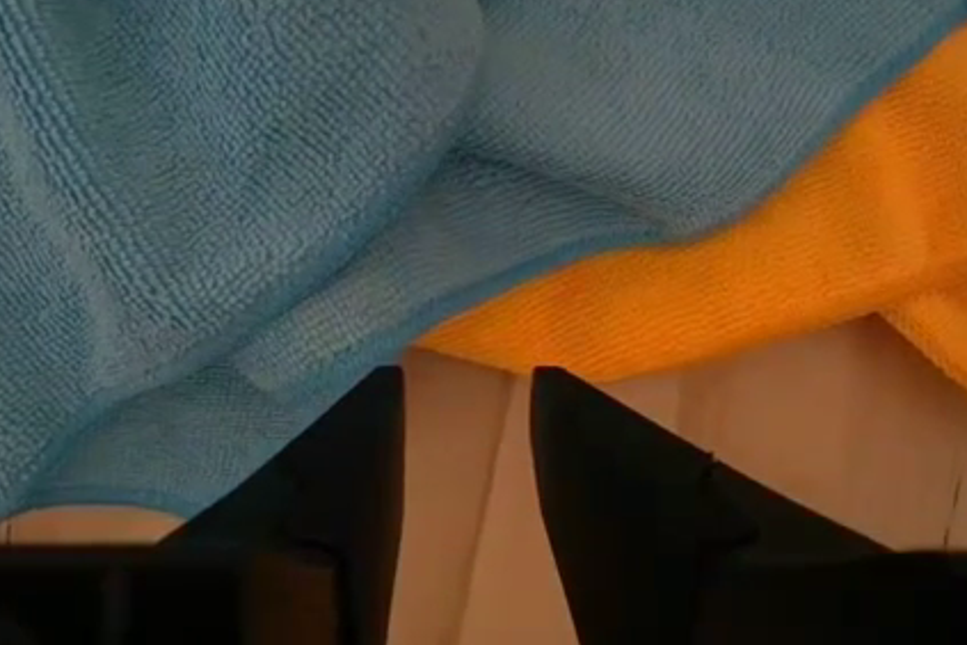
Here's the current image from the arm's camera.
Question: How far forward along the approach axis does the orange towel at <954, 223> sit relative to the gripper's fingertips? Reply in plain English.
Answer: The gripper's remaining advance to be level with the orange towel at <954, 223> is 0.081 m.

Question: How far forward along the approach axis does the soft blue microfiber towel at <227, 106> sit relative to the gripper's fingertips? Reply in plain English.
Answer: The gripper's remaining advance to be level with the soft blue microfiber towel at <227, 106> is 0.034 m.

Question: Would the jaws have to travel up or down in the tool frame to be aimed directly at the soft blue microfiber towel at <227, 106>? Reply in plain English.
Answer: In the tool frame, pointing straight at the soft blue microfiber towel at <227, 106> requires the gripper to move up.

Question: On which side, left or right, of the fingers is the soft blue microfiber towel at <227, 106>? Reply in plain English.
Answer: Compared with the jaws, the soft blue microfiber towel at <227, 106> is off to the left.

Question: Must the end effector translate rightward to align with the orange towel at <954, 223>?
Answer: yep

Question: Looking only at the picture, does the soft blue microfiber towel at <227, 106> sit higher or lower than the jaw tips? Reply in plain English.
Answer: The soft blue microfiber towel at <227, 106> is higher in the picture.

